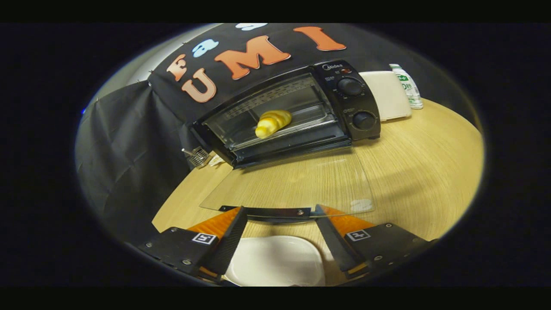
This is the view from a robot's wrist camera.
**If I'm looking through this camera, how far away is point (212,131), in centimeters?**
Roughly 30.7 centimeters.

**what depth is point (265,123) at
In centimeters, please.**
Roughly 27.8 centimeters.

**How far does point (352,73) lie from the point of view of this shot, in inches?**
Roughly 5.7 inches.

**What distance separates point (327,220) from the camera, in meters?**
Roughly 0.108 meters.

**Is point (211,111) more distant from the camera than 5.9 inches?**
Yep.

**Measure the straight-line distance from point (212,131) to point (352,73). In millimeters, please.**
Roughly 325 millimeters.

